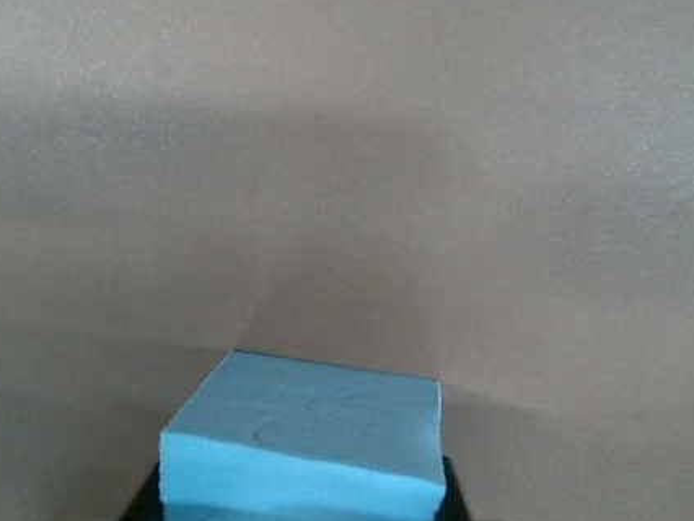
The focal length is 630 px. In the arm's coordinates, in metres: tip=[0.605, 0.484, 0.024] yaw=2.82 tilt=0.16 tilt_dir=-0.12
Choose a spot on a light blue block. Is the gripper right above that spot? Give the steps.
Light blue block: at (302, 492)
Spot straight below the gripper: (302, 485)
Offset right in the picture ≈ 0.007 m
Offset up in the picture ≈ 0.015 m
Picture right, in the arm's axes = (cos(yaw), sin(yaw)) = (cos(2.82), sin(2.82)) = (-0.949, 0.316)
Picture up, in the arm's axes = (-sin(yaw), cos(yaw)) = (-0.316, -0.949)
Move = offset right × picture right + offset up × picture up = 0.007 × (-0.949, 0.316) + 0.015 × (-0.316, -0.949) = (-0.011, -0.012) m
Goal = tip + move = (0.605, 0.484) + (-0.011, -0.012) = (0.594, 0.472) m
Distance to move = √((-0.011)² + (-0.012)²) = 0.016 m
Lined up (within 0.02 m)? 0.016 < 0.02, so yes
